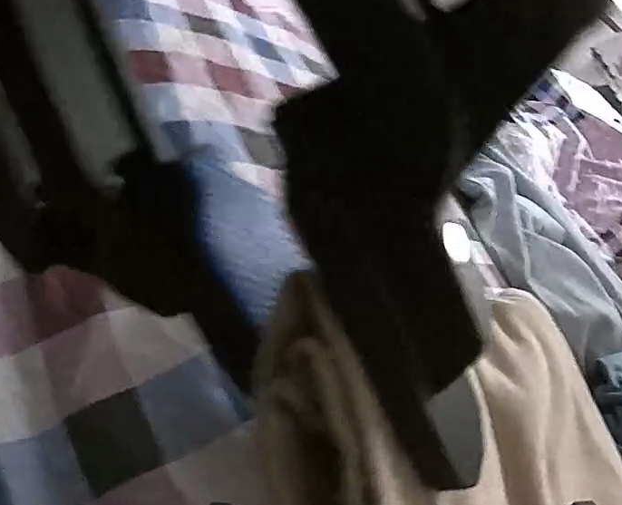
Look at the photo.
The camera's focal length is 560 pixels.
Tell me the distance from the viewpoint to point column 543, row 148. approximately 85.4 centimetres
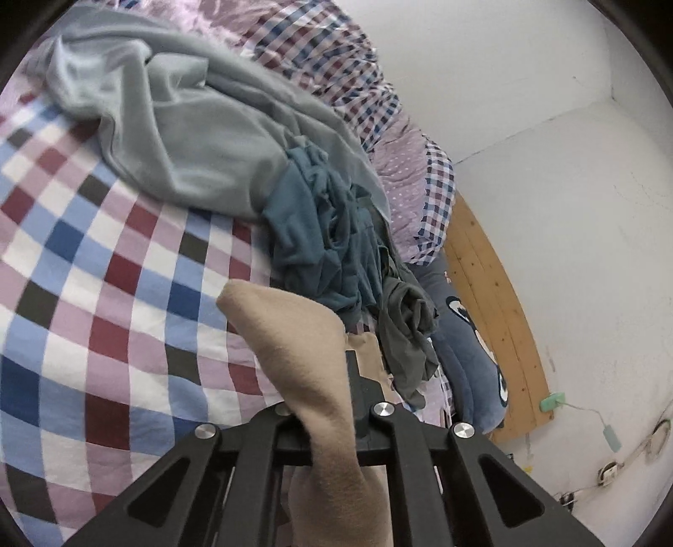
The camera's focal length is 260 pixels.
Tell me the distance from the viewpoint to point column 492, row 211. approximately 116.8 centimetres
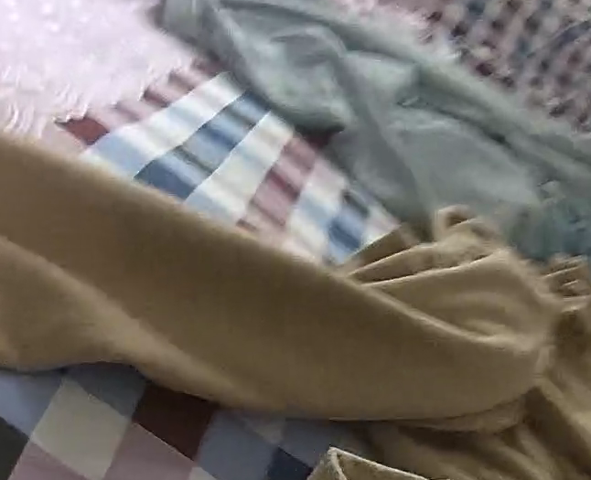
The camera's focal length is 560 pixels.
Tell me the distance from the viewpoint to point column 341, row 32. approximately 55.7 centimetres
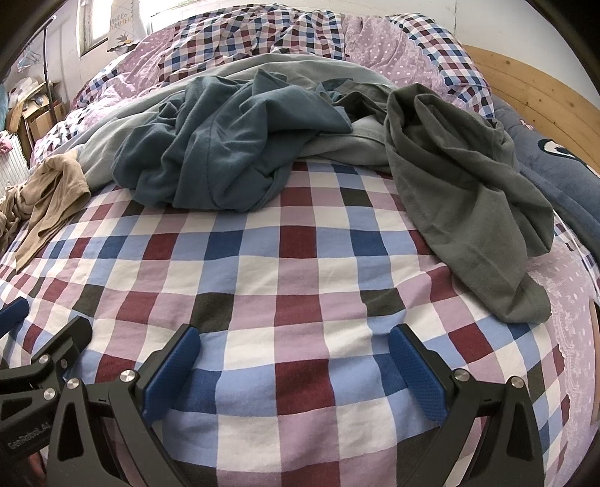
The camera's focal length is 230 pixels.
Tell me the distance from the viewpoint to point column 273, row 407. approximately 7.4 centimetres
